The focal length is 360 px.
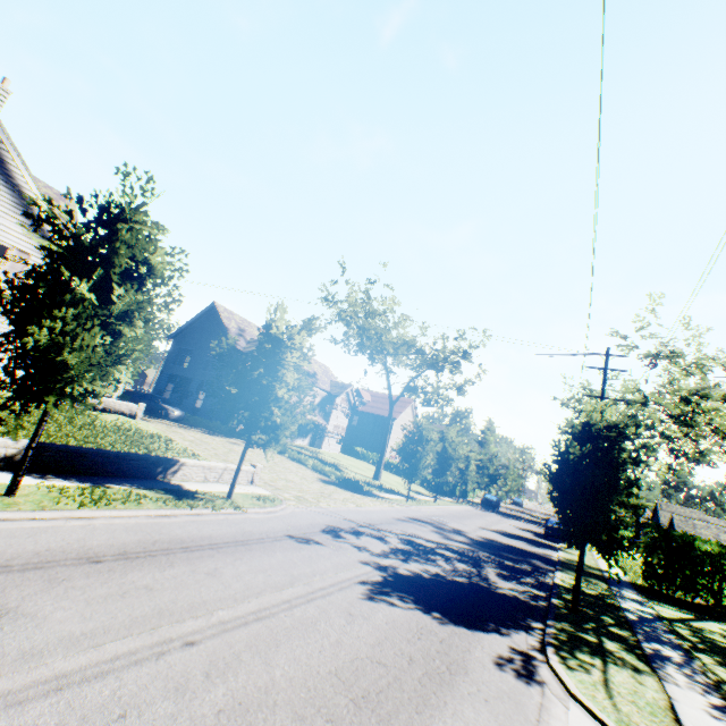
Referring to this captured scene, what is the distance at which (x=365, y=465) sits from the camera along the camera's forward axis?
44406mm

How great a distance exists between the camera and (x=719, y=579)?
56.4 ft

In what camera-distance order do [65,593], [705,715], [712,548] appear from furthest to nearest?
[712,548], [705,715], [65,593]

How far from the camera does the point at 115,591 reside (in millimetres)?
5445

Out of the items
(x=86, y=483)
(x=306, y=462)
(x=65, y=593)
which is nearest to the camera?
(x=65, y=593)

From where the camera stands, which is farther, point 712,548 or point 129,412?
point 129,412

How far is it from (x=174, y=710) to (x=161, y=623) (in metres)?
1.59

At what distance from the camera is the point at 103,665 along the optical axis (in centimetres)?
400

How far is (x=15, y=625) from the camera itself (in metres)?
4.22

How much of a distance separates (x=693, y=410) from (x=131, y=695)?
27079 mm

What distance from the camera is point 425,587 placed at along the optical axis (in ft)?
31.3

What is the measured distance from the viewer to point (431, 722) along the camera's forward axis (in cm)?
452

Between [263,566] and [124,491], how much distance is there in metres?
5.11

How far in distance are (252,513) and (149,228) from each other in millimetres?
9029

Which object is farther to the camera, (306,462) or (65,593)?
(306,462)

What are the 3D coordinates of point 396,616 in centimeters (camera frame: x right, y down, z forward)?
(67, 505, 723)

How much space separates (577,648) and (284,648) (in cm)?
685

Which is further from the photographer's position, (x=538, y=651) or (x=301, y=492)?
(x=301, y=492)

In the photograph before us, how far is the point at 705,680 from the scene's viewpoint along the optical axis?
8211 millimetres

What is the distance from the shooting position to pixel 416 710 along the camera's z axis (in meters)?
4.65

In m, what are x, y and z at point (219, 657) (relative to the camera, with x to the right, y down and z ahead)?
(-1.83, 3.75, 4.63)

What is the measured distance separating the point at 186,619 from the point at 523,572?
13831mm

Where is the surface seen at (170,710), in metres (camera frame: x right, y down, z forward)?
(-1.94, 3.50, 3.65)
